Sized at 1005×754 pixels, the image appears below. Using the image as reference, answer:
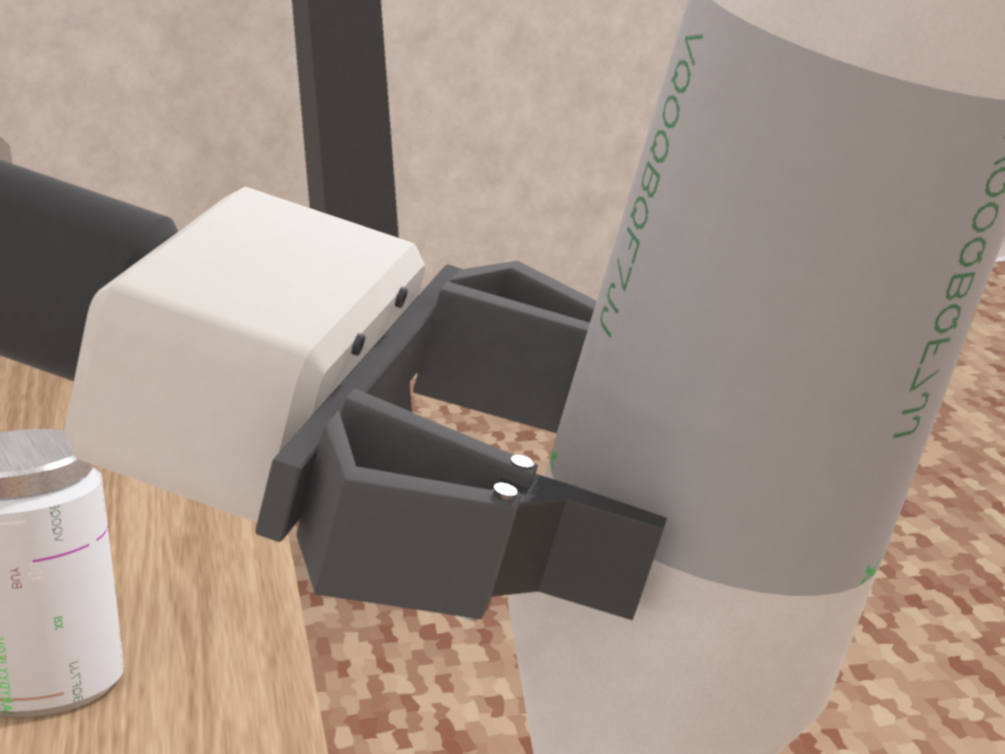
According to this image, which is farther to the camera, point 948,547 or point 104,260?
point 948,547

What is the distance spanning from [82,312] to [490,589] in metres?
0.115

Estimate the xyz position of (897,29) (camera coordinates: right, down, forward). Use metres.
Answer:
(0.072, -0.064, 0.397)

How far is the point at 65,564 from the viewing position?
1.104 metres

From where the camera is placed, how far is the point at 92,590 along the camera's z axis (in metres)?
1.121

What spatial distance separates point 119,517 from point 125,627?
202 mm

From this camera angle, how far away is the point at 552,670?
0.465m

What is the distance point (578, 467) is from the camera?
45.6cm

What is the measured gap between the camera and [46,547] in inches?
43.19

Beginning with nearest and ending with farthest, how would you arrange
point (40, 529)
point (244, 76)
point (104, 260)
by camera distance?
1. point (104, 260)
2. point (40, 529)
3. point (244, 76)

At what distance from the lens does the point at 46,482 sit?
1094 millimetres

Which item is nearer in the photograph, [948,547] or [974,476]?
[948,547]

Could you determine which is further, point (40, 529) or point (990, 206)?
point (40, 529)

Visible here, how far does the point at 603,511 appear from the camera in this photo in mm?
435

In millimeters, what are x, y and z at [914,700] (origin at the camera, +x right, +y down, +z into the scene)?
(597, 469, 3140)

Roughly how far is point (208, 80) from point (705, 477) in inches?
173.21

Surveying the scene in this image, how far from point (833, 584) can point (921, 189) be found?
89 millimetres

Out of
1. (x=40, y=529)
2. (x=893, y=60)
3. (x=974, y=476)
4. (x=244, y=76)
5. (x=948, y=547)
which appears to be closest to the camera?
(x=893, y=60)

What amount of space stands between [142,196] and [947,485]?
1847 mm

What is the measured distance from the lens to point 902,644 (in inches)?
131.53

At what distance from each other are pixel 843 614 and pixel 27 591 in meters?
0.715

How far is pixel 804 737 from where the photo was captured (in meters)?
3.043

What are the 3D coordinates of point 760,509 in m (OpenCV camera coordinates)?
(0.052, 0.027, 0.436)
